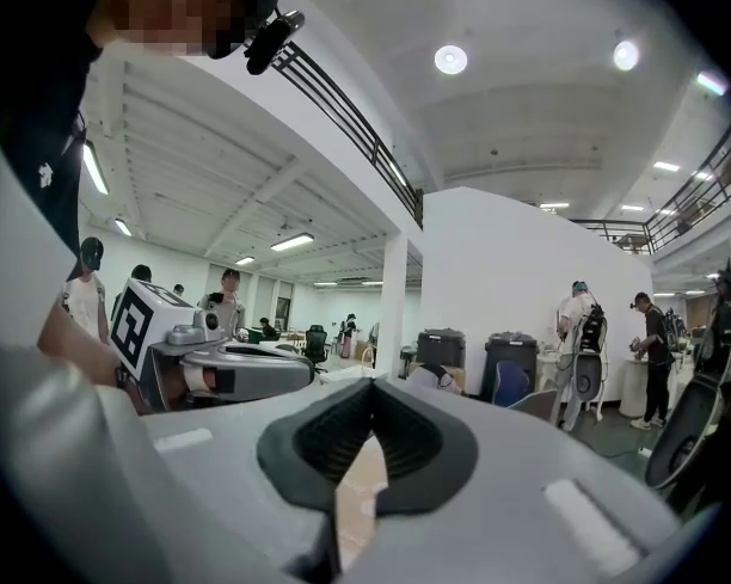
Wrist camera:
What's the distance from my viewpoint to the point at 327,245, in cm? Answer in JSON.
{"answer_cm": 376.0}
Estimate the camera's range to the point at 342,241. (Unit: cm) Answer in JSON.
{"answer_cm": 355.5}
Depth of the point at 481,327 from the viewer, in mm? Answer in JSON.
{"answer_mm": 2369}
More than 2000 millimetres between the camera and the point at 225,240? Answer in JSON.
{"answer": true}
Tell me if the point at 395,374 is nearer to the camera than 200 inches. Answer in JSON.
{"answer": true}
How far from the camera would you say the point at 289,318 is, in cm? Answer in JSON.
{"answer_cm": 527.9}
